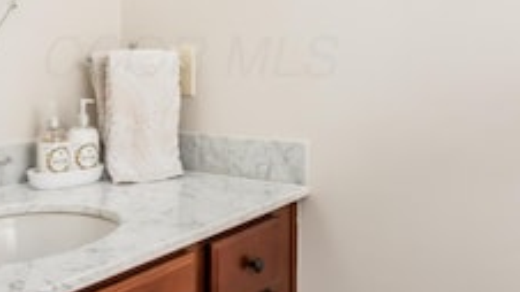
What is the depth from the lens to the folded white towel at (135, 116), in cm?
157.7
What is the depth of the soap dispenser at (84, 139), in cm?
154.4
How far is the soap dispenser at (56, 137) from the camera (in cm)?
149.7
